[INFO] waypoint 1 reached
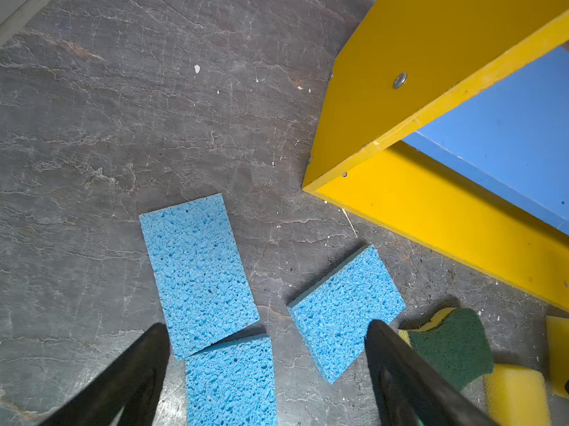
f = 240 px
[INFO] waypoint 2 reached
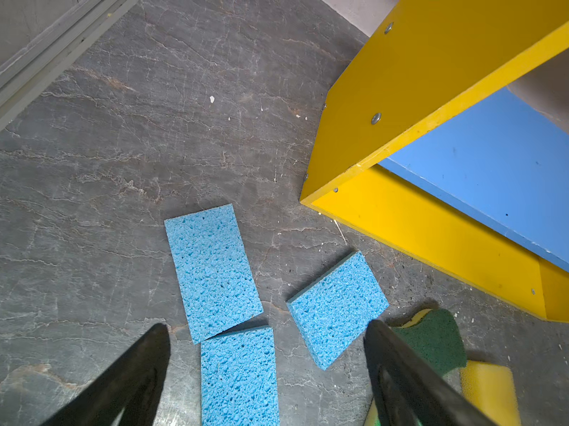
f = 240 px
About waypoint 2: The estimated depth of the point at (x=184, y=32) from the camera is 0.32 m.
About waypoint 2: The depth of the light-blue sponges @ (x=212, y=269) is 0.25 m.
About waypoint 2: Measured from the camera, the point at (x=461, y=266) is 0.41 m away.
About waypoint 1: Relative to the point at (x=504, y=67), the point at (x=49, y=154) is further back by 0.09 m.
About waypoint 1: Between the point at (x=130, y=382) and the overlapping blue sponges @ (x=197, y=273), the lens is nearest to the point at (x=130, y=382).
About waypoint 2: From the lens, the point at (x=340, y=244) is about 0.34 m away.
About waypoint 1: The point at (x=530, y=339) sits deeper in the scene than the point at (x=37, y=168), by 0.19 m.
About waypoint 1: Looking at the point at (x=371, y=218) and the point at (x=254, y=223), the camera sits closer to the point at (x=254, y=223).
